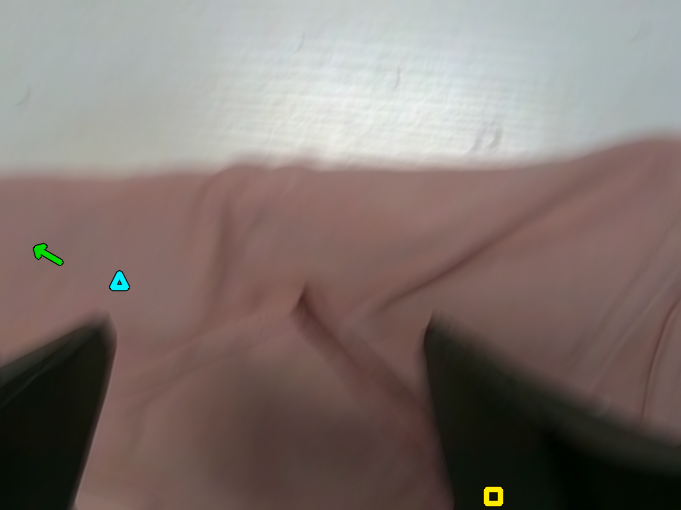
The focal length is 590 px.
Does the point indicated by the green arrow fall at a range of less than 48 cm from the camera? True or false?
true
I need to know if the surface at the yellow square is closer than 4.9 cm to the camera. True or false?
false
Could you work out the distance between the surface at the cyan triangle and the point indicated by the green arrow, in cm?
4.0 cm
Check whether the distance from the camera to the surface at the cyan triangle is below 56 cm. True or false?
true
